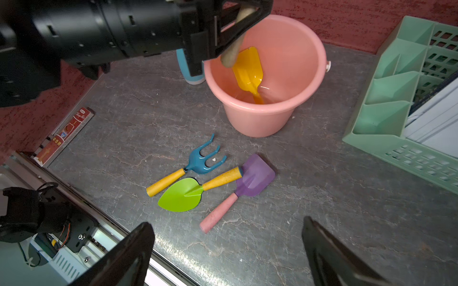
| sideways move to the yellow scoop | right: 49 millimetres |
| axial distance tip to the yellow scoop | 365 millimetres |
